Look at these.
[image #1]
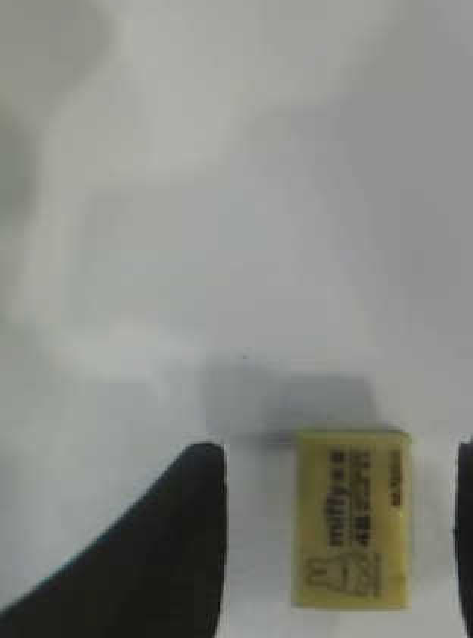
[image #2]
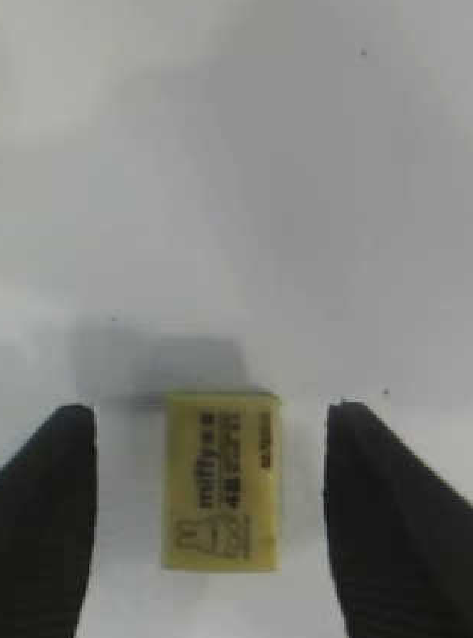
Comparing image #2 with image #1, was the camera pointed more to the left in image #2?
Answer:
no
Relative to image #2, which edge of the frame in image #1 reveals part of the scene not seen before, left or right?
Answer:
left
